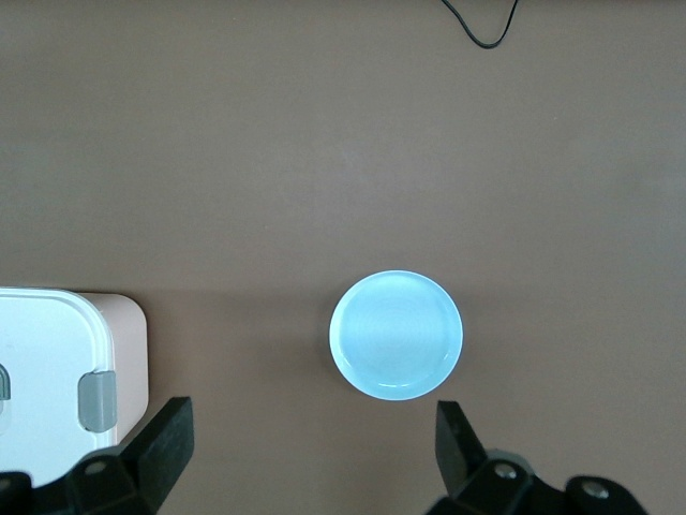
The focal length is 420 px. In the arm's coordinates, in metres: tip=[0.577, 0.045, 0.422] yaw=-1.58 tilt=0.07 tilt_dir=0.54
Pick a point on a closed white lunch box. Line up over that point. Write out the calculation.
Closed white lunch box: at (54, 354)
Where the gripper would land: (346, 284)
Gap right in the image: about -0.314 m
Gap up in the image: about -0.057 m
Image right, in the arm's axes = (cos(yaw), sin(yaw)) = (cos(-1.58), sin(-1.58)) = (-0.009, -1.000)
Image up, in the arm's axes = (-sin(yaw), cos(yaw)) = (1.000, -0.009)
Move = gap right * image right + gap up * image up = -0.314 * (-0.009, -1.000) + (-0.057) * (1.000, -0.009) = (-0.054, 0.315) m
Target = tip + move = (0.577, 0.045) + (-0.054, 0.315) = (0.523, 0.360) m
Length of the move = sqrt((-0.054)^2 + 0.315^2) = 0.320 m
Lined up already (within 0.02 m)? 0.320 >= 0.02, so no
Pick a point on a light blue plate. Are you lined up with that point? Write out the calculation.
Light blue plate: at (397, 335)
Where the gripper would land: (346, 284)
Gap right in the image: about 0.071 m
Gap up in the image: about -0.072 m
Image right, in the arm's axes = (cos(yaw), sin(yaw)) = (cos(-1.58), sin(-1.58)) = (-0.009, -1.000)
Image up, in the arm's axes = (-sin(yaw), cos(yaw)) = (1.000, -0.009)
Move = gap right * image right + gap up * image up = 0.071 * (-0.009, -1.000) + (-0.072) * (1.000, -0.009) = (-0.073, -0.070) m
Target = tip + move = (0.577, 0.045) + (-0.073, -0.070) = (0.504, -0.025) m
Length of the move = sqrt((-0.073)^2 + (-0.070)^2) = 0.101 m
Lined up (within 0.02 m)? 0.101 >= 0.02, so no
